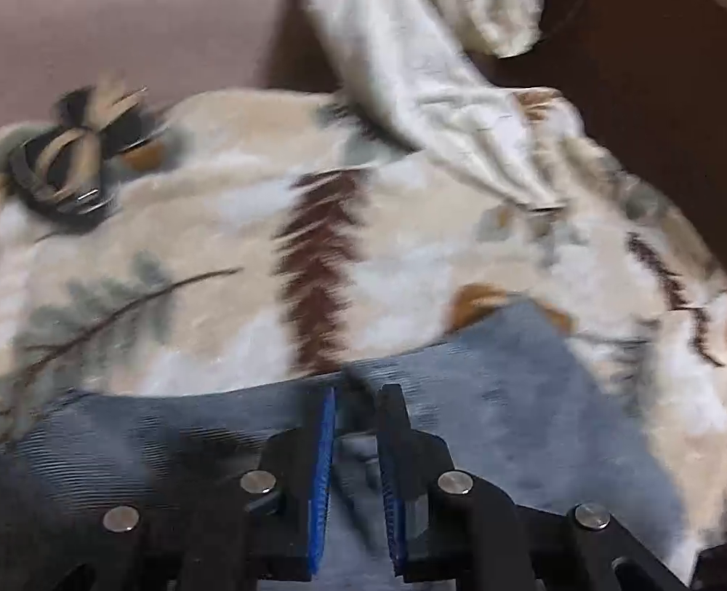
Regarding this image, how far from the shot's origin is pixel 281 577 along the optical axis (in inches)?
2.59

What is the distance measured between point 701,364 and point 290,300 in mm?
398

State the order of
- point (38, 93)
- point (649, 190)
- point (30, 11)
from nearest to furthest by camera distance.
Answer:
point (30, 11) < point (38, 93) < point (649, 190)

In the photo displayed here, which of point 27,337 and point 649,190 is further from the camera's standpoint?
point 649,190

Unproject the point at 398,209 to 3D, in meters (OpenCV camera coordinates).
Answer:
(0.025, -0.060, 0.312)

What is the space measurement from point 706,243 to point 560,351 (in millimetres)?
479

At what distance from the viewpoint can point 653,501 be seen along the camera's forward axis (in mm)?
197

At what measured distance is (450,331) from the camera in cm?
26.8

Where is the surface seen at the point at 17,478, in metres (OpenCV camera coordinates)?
(-0.107, 0.059, 0.100)

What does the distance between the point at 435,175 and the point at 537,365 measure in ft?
0.62

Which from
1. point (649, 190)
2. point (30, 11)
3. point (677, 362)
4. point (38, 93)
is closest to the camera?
point (30, 11)

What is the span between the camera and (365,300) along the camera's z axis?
25.8 cm

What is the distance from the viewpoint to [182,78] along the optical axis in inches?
12.98

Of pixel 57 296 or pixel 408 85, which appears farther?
pixel 408 85

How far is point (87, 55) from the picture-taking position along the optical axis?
0.26m

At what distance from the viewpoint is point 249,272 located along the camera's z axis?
0.785 ft

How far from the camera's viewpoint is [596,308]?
1.108 feet

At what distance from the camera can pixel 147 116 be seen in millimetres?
252

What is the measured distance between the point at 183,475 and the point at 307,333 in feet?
0.35

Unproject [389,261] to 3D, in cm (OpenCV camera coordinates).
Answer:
(1.6, -2.1, 28.3)

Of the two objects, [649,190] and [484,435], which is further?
[649,190]

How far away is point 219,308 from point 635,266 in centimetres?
41.6

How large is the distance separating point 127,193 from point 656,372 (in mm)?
410
